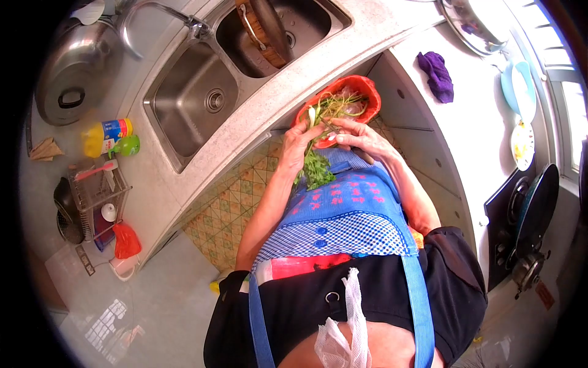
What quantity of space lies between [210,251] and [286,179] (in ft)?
6.10

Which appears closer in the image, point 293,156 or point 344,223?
point 344,223

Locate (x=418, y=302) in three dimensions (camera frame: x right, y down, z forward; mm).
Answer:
(116, 125, 141)

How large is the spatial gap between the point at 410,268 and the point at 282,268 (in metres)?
0.16

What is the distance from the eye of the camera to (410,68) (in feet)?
1.32

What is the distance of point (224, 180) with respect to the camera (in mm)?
1391

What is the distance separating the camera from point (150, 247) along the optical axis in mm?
738

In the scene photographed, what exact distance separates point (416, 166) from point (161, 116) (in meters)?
1.53

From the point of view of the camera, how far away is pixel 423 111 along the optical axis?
484mm

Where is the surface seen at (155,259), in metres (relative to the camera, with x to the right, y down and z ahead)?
(-1.595, 0.804, 1.365)

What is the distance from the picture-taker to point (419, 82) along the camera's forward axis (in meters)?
0.41

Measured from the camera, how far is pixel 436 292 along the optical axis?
0.15 m

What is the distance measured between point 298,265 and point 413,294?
14.3 cm

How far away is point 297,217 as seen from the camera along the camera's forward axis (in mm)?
310

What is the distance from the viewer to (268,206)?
35.8cm

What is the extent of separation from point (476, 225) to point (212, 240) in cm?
204.7

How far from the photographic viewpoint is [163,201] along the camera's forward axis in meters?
0.61

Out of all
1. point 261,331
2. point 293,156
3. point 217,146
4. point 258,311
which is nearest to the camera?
point 261,331

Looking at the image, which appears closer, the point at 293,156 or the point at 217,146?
the point at 293,156

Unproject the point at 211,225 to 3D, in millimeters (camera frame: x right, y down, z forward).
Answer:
(-923, 413, 1607)

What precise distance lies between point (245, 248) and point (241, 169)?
109.5cm

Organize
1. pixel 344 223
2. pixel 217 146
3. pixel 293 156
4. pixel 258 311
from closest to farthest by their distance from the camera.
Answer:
pixel 258 311 → pixel 344 223 → pixel 293 156 → pixel 217 146
